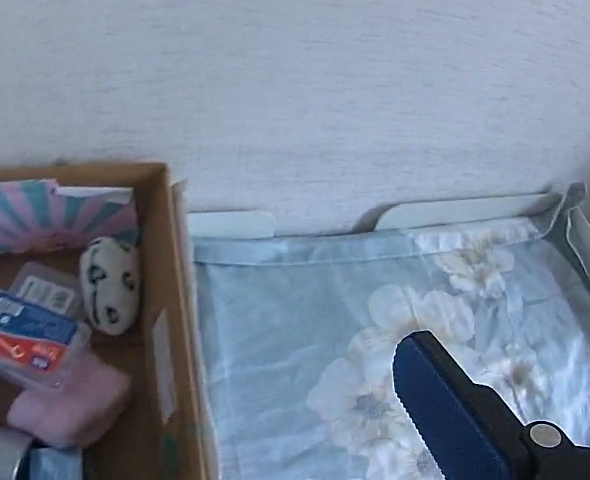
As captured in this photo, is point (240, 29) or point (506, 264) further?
point (506, 264)

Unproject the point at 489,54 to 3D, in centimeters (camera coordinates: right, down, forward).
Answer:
(16.9, -14.8, 35.4)

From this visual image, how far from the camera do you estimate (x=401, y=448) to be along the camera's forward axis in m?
0.36

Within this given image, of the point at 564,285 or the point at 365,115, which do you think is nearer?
the point at 365,115

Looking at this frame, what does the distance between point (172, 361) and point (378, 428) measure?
191 mm

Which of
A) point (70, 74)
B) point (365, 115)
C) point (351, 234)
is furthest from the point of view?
point (351, 234)

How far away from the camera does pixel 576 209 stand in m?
0.53

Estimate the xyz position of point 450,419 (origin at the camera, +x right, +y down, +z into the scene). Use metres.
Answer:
(0.033, 0.036, 0.089)

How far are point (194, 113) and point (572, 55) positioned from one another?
1.167 ft

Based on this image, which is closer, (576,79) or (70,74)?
(70,74)

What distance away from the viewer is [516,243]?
1.704ft

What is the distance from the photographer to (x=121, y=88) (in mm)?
304

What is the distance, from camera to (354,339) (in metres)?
0.42

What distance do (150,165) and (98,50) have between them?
10.0cm

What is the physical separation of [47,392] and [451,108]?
1.264ft

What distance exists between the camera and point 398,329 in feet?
1.43

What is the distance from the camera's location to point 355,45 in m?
0.33

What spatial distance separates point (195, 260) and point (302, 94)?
7.05 inches

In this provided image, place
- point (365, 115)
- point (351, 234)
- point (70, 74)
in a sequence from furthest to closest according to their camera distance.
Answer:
point (351, 234), point (365, 115), point (70, 74)

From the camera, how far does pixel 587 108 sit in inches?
16.85

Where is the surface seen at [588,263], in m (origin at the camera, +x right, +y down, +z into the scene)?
(0.359, 0.032, 0.499)

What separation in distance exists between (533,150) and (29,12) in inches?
18.74

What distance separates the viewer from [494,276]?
495mm
